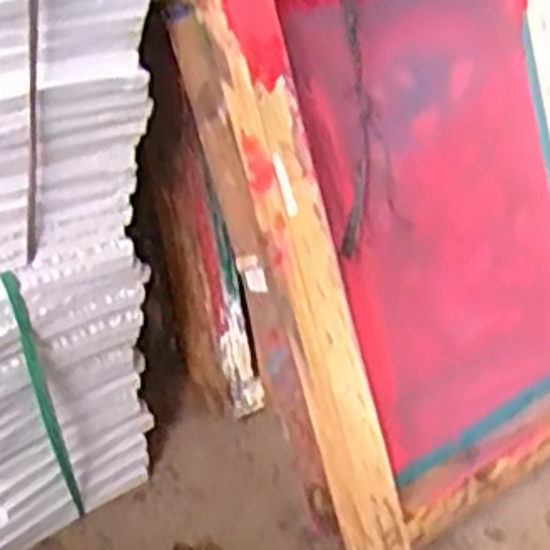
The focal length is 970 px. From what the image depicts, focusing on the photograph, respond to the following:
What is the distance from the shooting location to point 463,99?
0.832 metres

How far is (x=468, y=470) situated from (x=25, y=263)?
0.396m

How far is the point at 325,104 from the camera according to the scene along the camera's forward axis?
2.338ft

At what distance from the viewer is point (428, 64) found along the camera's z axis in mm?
799

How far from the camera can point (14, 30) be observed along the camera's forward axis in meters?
0.575

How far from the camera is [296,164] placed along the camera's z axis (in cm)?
67.2

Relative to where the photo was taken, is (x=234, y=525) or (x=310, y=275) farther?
(x=234, y=525)

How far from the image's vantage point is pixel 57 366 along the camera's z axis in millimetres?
732

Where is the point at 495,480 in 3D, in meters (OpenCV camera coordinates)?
(0.187, 0.174, 0.807)

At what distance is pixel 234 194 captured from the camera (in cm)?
72.6

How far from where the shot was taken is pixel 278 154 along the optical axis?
667 mm

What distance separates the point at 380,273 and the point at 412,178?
0.274ft

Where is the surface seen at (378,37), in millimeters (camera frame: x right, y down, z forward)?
(80, -182, 753)

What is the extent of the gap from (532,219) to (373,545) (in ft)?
1.107

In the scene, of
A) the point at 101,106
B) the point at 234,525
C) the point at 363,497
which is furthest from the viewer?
the point at 234,525

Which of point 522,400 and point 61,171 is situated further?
point 522,400

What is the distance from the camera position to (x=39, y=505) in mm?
765

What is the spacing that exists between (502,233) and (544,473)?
0.217 meters

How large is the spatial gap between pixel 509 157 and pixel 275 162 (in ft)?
0.943

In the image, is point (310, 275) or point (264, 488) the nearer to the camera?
point (310, 275)

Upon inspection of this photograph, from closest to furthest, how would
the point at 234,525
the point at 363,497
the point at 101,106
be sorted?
the point at 101,106
the point at 363,497
the point at 234,525

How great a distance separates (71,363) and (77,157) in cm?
16.8

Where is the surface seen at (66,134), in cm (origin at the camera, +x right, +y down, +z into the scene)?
(-13.6, -9.1, 63.7)
